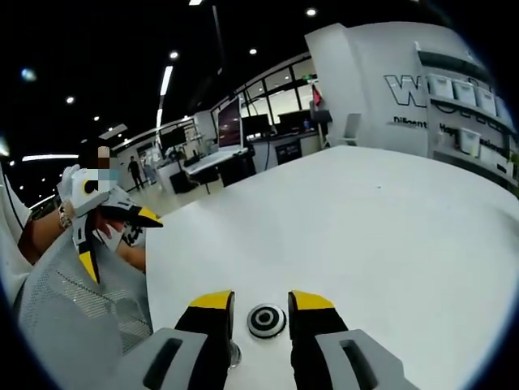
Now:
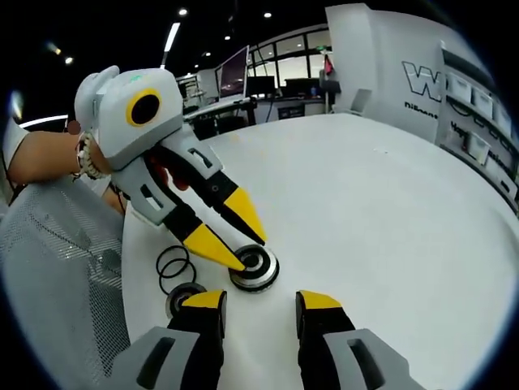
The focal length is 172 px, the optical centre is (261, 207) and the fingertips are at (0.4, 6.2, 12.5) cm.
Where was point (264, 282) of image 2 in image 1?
[275, 331]
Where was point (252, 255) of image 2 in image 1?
[265, 313]
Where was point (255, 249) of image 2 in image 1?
[267, 308]
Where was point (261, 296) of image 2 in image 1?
[273, 342]
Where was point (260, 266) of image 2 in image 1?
[272, 321]
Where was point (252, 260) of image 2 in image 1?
[265, 317]
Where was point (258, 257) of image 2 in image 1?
[269, 314]
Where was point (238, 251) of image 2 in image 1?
[254, 310]
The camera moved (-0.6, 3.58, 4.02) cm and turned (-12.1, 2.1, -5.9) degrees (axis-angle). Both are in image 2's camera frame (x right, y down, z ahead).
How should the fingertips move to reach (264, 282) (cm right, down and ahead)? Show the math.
In image 1: (275, 331)
Lens distortion: too large to triangulate
Depth ≈ 12.5 cm
Right of the camera ≈ 0.2 cm
Down from the camera ≈ 5.8 cm
From the fingertips = (right, down, depth) − fingertips = (0.2, 5.8, 12.5) − (0.4, 6.2, 12.5) = (-0.2, -0.4, 0.0) cm
Between the fingers? yes
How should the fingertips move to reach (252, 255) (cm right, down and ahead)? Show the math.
In image 1: (265, 313)
Lens distortion: too large to triangulate
Depth ≈ 14.1 cm
Right of the camera = (x − centre x) × depth ÷ focal length = (252 − 261) × 14.1 ÷ 172 = -0.7 cm
Down from the camera = (y − centre y) × depth ÷ focal length = (255 − 207) × 14.1 ÷ 172 = 3.9 cm
From the fingertips = (right, down, depth) − fingertips = (-0.7, 3.9, 14.1) − (0.4, 6.2, 12.5) = (-1.1, -2.3, 1.6) cm
Between the fingers? no
